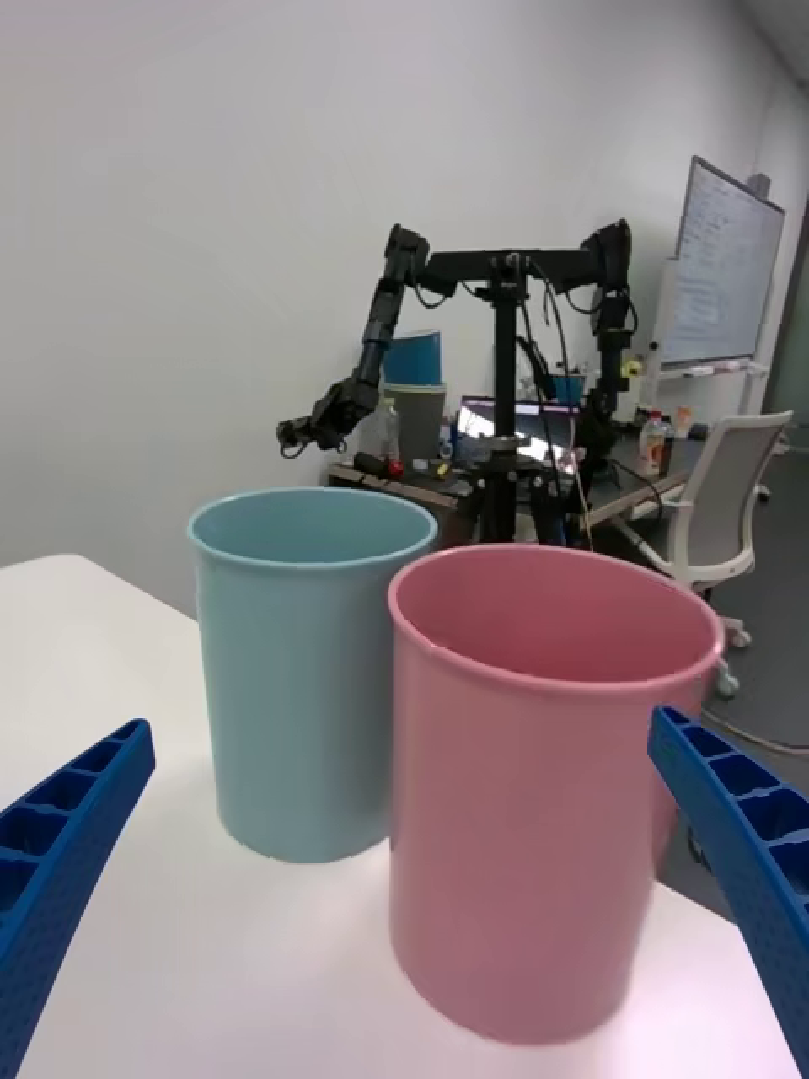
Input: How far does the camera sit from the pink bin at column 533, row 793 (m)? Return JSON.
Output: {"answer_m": 0.282}
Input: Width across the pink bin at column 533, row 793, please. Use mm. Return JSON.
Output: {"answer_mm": 136}
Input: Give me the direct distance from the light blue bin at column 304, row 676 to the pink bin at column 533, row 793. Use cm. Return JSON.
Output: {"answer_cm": 16.2}
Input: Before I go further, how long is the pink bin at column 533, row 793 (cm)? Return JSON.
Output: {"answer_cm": 26.5}
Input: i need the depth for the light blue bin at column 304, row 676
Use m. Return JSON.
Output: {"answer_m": 0.394}
